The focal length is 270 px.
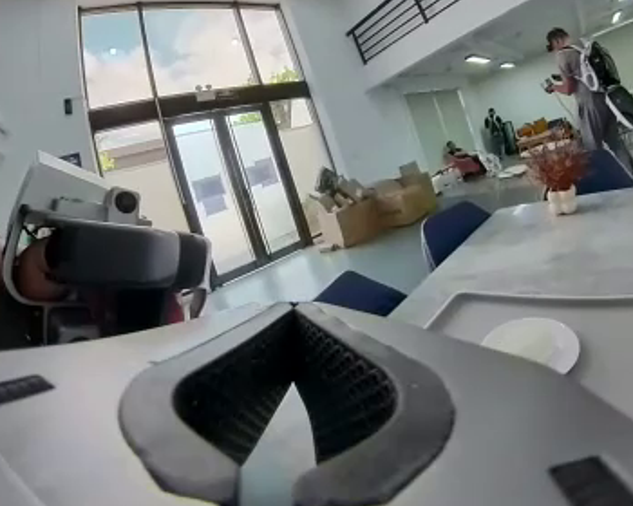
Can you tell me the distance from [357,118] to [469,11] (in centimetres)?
247.4

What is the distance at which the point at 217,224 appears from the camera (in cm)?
363.5

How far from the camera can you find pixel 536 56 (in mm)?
3754

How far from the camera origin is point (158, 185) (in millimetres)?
3137

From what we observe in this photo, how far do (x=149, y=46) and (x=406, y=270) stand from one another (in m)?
4.408

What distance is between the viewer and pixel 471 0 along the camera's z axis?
2.444 metres

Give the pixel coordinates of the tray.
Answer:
(624, 340)

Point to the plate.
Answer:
(532, 344)

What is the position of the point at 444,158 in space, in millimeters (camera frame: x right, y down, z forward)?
(2657, -1811, 5155)

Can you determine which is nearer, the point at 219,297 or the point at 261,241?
the point at 219,297

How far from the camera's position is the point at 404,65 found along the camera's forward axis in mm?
3740

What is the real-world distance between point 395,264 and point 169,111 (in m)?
3.370

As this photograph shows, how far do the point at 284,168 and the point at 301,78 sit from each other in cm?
172.7

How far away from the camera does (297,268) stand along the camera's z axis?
3.606 m

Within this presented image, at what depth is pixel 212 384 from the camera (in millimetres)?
79

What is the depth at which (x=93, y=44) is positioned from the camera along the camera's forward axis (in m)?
2.247

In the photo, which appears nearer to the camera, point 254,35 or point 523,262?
point 523,262

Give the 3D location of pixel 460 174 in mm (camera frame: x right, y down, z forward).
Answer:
(2854, -1400, 4956)
